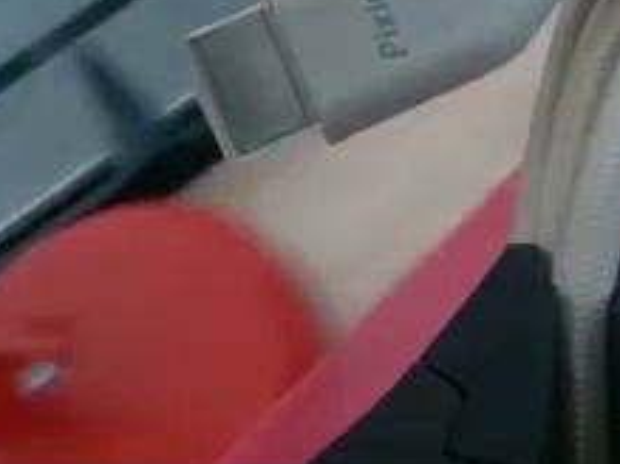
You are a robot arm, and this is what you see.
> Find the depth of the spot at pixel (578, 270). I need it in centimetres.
The spot at pixel (578, 270) sits about 9.0cm away.
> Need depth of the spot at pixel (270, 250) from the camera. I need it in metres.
Its depth is about 0.329m.
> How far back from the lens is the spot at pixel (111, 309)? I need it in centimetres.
It's about 34.3cm away.
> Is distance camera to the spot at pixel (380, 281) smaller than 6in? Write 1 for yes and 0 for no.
0
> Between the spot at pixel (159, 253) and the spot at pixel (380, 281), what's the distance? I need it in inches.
I get 3.1in.
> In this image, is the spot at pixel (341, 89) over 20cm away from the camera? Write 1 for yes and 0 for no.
0
